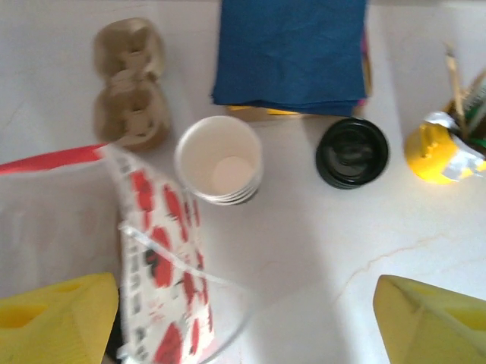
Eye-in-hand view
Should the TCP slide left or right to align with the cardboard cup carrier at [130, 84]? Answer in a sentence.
The cardboard cup carrier at [130, 84] is positioned to the gripper's left.
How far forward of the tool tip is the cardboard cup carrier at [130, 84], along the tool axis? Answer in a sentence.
For the fingertips to be even with the cardboard cup carrier at [130, 84], the arm must advance 39.2 centimeters.
